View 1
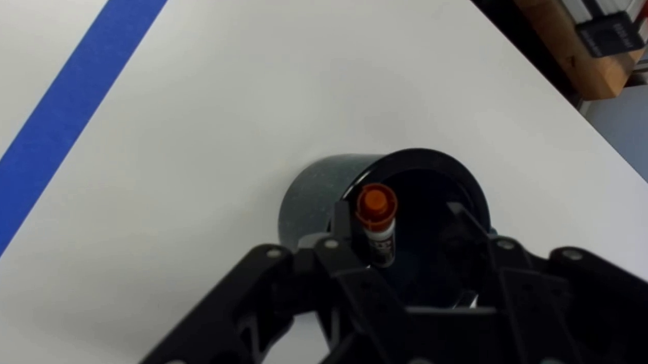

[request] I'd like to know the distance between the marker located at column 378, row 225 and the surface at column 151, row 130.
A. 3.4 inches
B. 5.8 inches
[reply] B
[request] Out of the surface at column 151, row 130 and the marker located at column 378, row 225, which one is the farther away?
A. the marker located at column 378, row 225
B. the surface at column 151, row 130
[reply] B
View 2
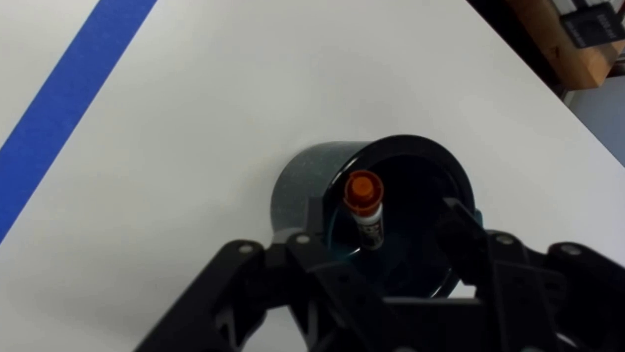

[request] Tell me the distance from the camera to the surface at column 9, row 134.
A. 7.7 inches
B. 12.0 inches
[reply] A
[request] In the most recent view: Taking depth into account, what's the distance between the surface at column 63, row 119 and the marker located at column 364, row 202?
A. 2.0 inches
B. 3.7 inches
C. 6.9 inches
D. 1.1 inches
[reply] C
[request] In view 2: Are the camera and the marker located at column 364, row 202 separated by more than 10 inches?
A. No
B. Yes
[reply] A
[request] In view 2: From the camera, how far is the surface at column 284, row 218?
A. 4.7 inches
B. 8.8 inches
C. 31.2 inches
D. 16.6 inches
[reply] B
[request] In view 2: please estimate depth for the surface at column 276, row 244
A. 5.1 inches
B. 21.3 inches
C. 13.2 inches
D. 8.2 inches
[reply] A
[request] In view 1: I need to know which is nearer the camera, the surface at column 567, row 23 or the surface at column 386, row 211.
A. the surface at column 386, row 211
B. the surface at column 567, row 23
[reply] A
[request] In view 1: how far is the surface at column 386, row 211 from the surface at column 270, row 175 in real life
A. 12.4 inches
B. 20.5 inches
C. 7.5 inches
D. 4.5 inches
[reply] D
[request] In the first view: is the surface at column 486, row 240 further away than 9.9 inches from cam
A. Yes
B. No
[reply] B
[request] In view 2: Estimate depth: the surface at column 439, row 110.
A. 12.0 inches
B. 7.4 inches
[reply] A
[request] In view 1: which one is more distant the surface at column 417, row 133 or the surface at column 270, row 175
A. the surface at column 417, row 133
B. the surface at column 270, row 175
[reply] A
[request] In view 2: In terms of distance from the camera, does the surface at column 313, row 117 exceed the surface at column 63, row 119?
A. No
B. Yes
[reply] B
